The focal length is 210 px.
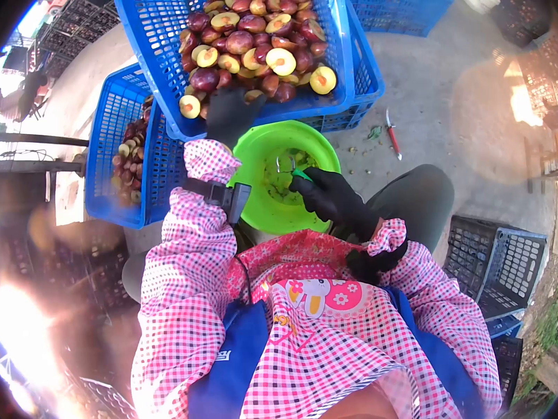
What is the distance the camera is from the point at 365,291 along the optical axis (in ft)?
0.884

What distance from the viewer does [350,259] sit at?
0.348 m

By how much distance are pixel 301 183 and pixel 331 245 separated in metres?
0.188

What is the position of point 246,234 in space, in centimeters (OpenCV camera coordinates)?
(-11.9, 9.1, 76.5)

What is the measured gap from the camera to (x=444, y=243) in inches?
26.63

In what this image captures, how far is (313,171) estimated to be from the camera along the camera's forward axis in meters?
0.334

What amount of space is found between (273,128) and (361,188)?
377 mm

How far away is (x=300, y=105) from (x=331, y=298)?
1.132 feet

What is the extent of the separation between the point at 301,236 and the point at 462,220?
1.956 feet

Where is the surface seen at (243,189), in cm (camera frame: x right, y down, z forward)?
(-6.0, -3.5, 36.1)

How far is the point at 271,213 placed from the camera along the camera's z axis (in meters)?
0.629

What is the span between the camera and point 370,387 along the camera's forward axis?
0.102 meters

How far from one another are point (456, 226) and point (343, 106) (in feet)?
2.149

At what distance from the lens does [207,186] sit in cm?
31.5

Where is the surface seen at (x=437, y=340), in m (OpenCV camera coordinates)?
(0.180, 0.148, 0.158)

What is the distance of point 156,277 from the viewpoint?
0.258 meters

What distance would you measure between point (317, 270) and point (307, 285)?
0.331 feet

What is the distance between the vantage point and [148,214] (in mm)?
534
